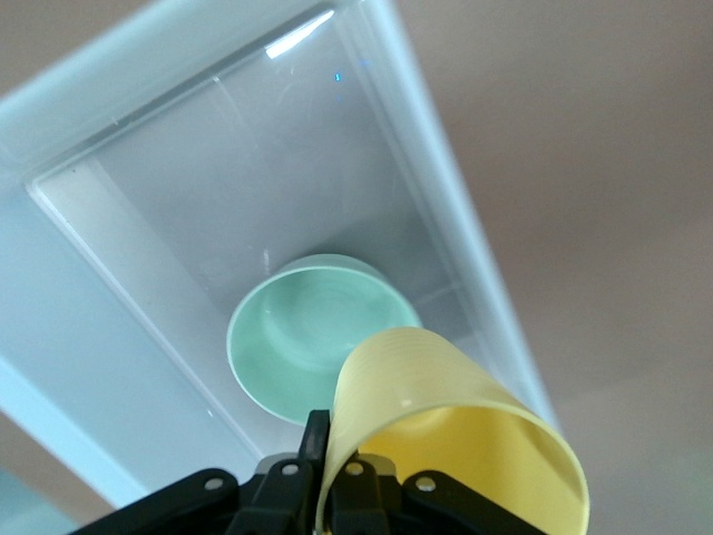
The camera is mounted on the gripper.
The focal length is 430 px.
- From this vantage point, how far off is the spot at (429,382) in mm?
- 135mm
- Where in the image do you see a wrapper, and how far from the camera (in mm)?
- The camera can't see the wrapper from here.
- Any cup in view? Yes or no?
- yes
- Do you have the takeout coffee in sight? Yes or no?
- no
